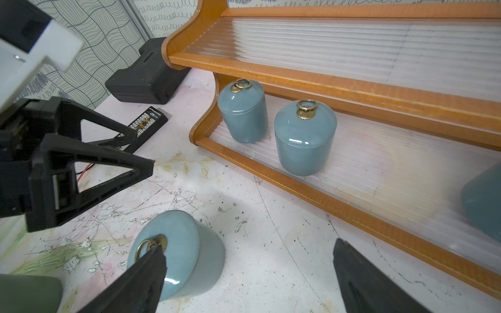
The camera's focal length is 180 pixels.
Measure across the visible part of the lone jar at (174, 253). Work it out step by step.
Real span ≈ 10.7 cm
Edge pixels: (146, 224), (209, 289)
Span in pixels = √((209 − 146)² + (289 − 224)²) = 91 px
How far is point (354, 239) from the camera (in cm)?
22.1
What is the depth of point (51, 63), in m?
0.136
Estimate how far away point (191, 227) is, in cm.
18.8
